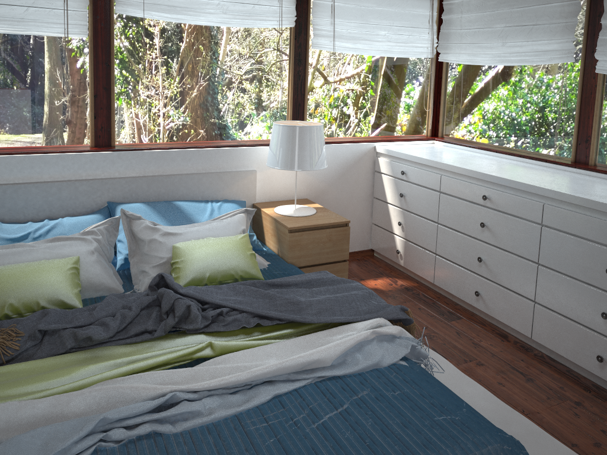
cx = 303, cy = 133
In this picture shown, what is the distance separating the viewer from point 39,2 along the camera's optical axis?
2993mm

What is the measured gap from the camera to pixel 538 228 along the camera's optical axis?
271cm

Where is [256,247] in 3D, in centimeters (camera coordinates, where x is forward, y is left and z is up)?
(325, 30, -71)

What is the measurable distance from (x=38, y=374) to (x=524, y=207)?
237 centimetres

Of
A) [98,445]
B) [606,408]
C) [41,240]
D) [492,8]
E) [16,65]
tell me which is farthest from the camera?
[492,8]

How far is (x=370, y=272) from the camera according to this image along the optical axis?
3.77m

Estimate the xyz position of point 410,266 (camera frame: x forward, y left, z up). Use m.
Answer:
(3.67, -0.76, -0.95)

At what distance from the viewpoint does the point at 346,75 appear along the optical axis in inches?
158

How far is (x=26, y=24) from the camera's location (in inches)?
116

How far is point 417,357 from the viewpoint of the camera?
2122mm

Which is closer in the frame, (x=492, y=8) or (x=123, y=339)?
(x=123, y=339)

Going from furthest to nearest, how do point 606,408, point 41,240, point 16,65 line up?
1. point 16,65
2. point 41,240
3. point 606,408

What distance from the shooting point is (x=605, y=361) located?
2400 millimetres

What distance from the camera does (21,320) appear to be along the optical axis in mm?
2088

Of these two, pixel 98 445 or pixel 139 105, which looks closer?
pixel 98 445

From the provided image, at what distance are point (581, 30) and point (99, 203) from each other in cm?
316

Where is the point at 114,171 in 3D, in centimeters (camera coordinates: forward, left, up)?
(319, 117, -23)

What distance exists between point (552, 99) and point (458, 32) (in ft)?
3.14

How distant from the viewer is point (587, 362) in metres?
2.48

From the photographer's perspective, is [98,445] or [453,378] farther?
[453,378]

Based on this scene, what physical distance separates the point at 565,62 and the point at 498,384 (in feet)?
6.45

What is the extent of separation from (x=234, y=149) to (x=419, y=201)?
1321 millimetres

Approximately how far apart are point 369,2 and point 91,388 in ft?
10.5
